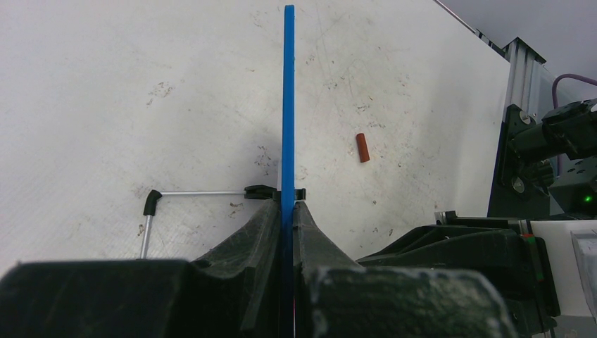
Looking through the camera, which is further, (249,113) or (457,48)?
(457,48)

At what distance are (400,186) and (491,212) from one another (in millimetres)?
180

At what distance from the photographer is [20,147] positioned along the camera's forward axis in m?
0.281

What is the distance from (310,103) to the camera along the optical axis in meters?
0.421

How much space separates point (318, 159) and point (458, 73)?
0.370 m

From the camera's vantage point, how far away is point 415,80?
0.519 m

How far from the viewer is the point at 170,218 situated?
1.020 feet

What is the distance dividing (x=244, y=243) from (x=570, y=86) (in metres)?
0.928

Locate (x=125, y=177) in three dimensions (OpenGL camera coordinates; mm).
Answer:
(-173, -5, -306)

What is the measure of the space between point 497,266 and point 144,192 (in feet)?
1.019

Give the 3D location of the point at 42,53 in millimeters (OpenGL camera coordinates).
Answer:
(-264, 124, -313)

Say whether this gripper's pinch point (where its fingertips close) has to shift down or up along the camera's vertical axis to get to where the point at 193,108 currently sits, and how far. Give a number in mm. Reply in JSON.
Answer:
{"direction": "up", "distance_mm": 93}

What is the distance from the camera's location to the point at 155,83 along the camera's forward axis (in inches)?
13.70

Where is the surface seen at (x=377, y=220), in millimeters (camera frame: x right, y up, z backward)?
(107, -63, -403)

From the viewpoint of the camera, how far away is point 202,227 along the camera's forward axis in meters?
0.320

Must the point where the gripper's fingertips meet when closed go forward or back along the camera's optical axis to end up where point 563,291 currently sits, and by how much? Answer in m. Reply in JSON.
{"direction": "forward", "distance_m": 0.036}

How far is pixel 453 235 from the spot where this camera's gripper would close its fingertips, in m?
0.172

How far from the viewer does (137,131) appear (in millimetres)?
325

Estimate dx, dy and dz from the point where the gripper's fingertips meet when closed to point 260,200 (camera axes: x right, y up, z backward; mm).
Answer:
(-37, -15, -204)

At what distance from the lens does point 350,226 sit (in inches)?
15.18

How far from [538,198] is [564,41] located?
1.245 feet

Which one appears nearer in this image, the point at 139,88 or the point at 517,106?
the point at 139,88

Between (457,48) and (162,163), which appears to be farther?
(457,48)

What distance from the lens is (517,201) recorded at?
51.8cm

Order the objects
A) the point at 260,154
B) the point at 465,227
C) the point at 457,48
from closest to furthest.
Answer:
1. the point at 465,227
2. the point at 260,154
3. the point at 457,48

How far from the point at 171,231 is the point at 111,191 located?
70 mm

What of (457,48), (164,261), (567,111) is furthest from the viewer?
(457,48)
